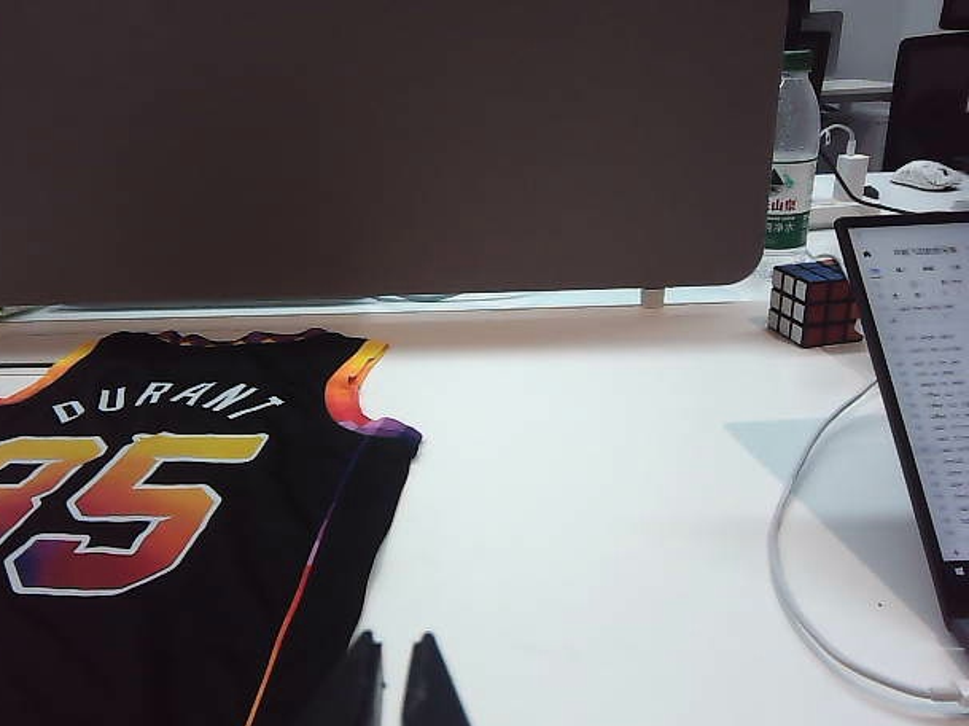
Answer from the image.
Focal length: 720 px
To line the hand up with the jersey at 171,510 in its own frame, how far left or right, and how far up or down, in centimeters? Left by 17.6 cm, then down by 21.3 cm
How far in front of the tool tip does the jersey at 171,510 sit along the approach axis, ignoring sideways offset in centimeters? 26.6 cm
